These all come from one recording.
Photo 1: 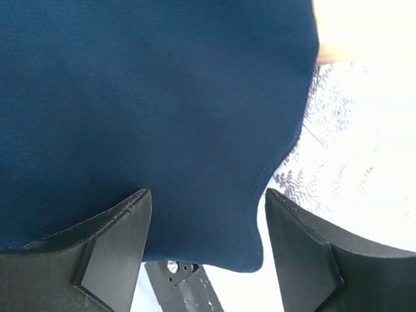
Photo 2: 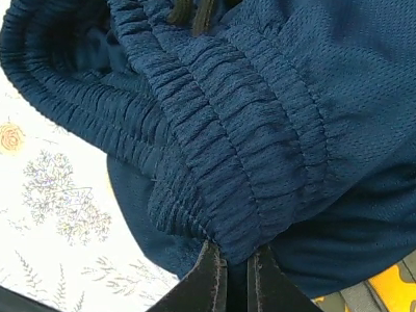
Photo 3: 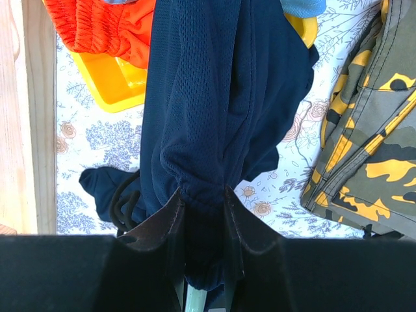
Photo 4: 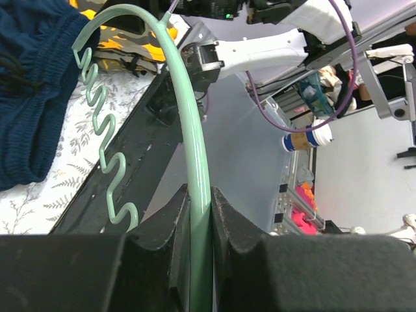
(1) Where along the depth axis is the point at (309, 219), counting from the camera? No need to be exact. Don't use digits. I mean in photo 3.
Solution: Three hundred ninety-six millimetres.
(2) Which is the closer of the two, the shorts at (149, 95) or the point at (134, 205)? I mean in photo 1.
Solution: The point at (134, 205).
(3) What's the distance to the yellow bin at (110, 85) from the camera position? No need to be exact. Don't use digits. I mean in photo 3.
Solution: Three hundred eleven millimetres.
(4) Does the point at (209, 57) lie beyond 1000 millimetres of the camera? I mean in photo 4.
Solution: Nope.
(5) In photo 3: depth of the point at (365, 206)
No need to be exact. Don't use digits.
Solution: Three hundred twenty-two millimetres.
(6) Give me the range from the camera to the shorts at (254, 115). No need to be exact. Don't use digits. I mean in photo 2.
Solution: One hundred twenty-two millimetres.
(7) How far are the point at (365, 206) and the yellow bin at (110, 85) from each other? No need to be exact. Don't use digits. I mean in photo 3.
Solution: Three hundred fifty-three millimetres.
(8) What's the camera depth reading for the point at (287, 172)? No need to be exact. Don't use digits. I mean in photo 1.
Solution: Two hundred sixty millimetres.
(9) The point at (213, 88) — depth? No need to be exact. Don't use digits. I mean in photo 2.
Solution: One hundred twenty-eight millimetres.
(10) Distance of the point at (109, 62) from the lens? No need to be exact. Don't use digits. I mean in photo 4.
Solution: Four hundred seventy-seven millimetres.
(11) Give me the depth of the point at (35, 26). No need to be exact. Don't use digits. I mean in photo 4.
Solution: Three hundred seventy-seven millimetres.
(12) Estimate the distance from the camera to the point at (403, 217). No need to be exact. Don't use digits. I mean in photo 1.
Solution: One hundred ninety-four millimetres.
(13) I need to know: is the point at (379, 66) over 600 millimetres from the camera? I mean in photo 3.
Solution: Nope.
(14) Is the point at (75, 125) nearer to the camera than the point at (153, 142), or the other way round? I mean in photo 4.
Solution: The point at (75, 125).
